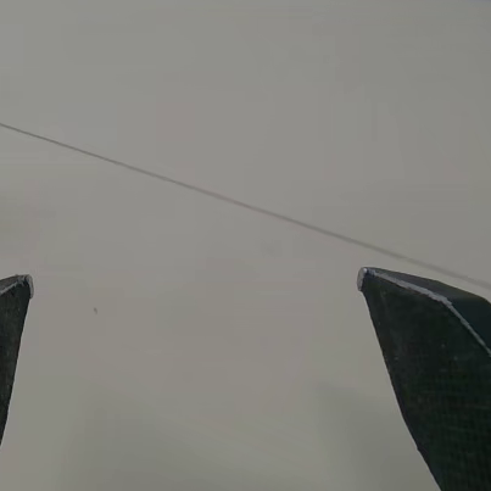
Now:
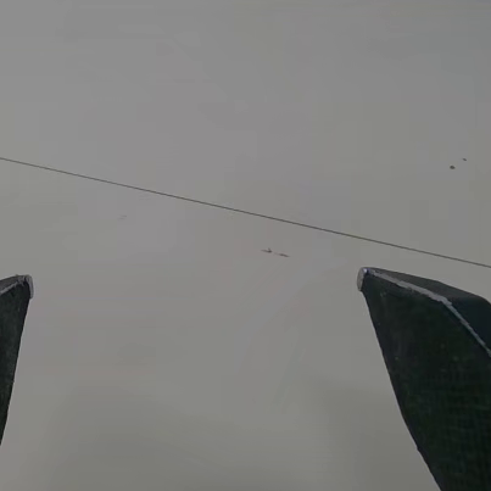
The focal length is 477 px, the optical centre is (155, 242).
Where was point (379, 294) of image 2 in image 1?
on the gripper
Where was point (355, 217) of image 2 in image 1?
out of view
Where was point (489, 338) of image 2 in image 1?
on the gripper
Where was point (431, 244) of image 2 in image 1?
out of view
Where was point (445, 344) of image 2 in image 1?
on the gripper
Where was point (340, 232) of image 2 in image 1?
out of view
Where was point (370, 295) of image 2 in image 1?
on the gripper
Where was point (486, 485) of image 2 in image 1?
on the gripper
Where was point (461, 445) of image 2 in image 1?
on the gripper
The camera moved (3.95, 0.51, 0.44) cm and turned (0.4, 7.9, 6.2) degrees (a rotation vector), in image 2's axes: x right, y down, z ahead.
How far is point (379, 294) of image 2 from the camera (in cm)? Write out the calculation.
Same point in image 1: it moves with the camera, so can't triangulate
Depth ~ 9.4 cm
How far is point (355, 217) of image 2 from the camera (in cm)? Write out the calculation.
Same point in image 1: out of view, so can't triangulate
Depth ~ 21.5 cm
